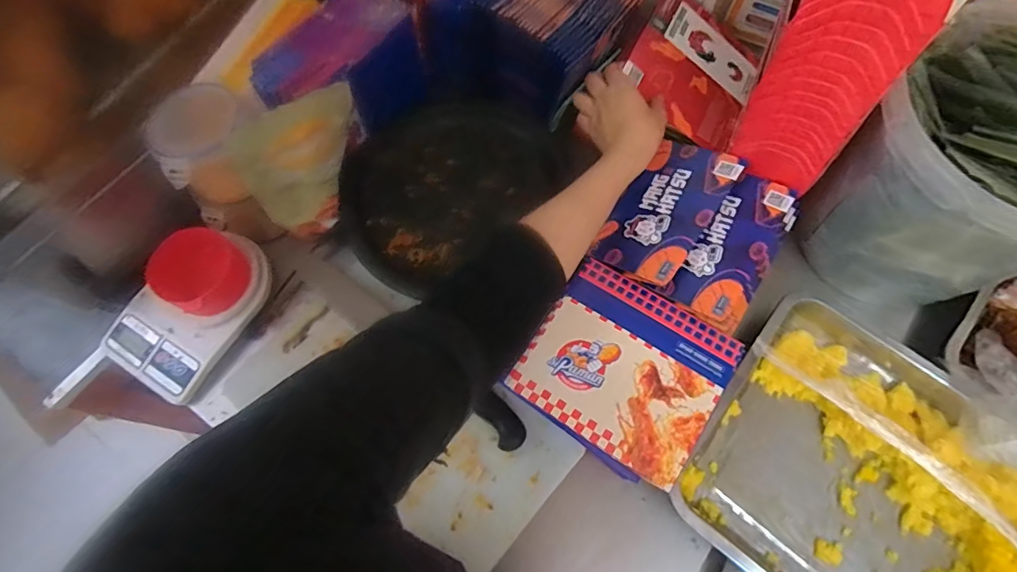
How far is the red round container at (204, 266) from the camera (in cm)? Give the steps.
Opposite edges: (144, 271), (251, 271)
Actual size ≈ 12.2 cm
Size in the image = 251 - 144 = 107 px
Focal length ≈ 510 px
Depth = focal length × actual size / size in the image = 510 × 12.2 / 107 = 58.1 cm
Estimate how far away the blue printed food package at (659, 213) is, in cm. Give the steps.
Opposite edges: (710, 150), (645, 281)
Actual size ≈ 15.6 cm
Size in the image = √((710 - 645)² + (281 - 150)²) = 146 px
Depth = focal length × actual size / size in the image = 510 × 15.6 / 146 = 54.5 cm
